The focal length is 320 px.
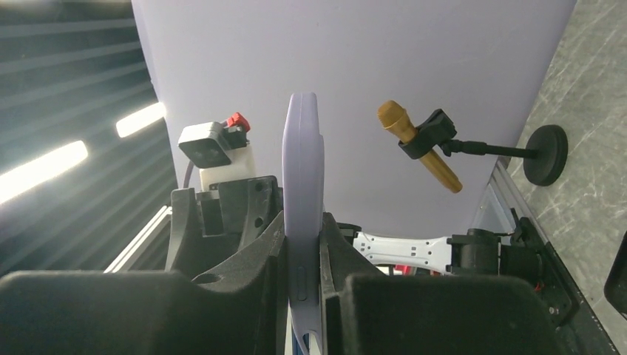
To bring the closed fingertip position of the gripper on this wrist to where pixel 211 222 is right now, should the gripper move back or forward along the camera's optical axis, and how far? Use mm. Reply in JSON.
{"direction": "forward", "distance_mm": 169}

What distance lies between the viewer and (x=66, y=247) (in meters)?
2.039

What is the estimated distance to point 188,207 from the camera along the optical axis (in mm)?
302

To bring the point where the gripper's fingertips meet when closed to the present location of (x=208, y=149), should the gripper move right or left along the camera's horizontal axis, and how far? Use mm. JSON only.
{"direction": "left", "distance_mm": 101}

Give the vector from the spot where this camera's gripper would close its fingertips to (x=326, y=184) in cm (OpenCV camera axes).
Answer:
(2.5, 0.4, 72.7)

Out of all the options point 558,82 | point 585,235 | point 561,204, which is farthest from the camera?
point 558,82

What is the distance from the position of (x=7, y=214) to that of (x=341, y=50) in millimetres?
2050

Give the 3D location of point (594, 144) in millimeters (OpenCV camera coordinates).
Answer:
(397, -45, 457)

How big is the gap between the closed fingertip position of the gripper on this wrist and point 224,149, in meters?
0.185

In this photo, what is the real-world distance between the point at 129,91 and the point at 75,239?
1.108 metres

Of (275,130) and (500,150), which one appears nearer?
(500,150)

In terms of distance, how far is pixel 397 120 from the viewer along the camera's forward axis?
557 millimetres

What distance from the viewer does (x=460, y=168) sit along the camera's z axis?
0.790 metres

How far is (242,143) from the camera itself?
12.47 inches

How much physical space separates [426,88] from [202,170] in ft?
1.773

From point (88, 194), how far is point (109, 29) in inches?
44.25

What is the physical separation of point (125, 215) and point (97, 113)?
809 millimetres

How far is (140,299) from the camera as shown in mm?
33

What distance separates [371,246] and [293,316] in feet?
1.716

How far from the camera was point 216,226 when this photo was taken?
31.9 centimetres

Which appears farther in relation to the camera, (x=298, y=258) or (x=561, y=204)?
(x=561, y=204)

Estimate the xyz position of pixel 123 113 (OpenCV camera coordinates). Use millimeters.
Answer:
(-1454, -463, 2358)

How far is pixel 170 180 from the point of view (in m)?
2.979

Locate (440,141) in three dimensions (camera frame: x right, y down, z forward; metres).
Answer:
(0.215, -0.061, 0.568)

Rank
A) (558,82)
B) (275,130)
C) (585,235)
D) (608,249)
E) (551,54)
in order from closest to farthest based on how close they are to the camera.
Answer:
(608,249) → (585,235) → (558,82) → (551,54) → (275,130)

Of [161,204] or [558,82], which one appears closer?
[558,82]

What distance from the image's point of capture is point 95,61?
208.6 cm
